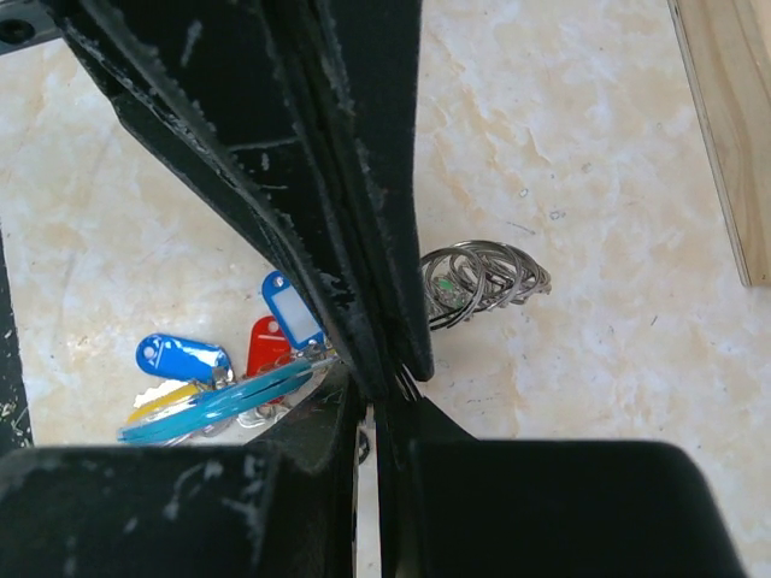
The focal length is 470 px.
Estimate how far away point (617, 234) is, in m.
0.297
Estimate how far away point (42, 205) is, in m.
0.249
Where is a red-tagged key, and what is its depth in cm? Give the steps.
Pixel: (269, 346)
Edges: (249, 345), (290, 348)
Span in the image = √((290 − 249)² + (348 − 345)²) = 41 px
Physical span ≈ 2.2 cm
Distance from the camera = focal length × physical span ÷ span in the image = 470 × 2.2 ÷ 41 = 25.2 cm
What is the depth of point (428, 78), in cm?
28.8
